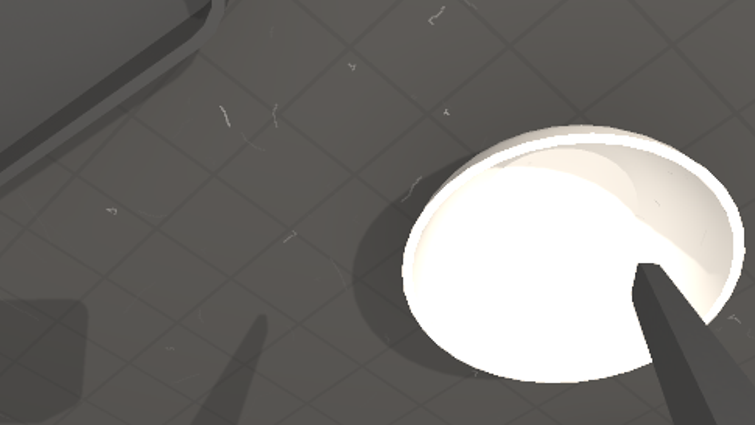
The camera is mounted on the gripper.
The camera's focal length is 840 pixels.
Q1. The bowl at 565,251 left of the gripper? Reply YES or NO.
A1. NO

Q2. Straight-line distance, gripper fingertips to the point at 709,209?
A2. 18.0cm

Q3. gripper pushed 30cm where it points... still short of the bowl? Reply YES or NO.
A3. NO

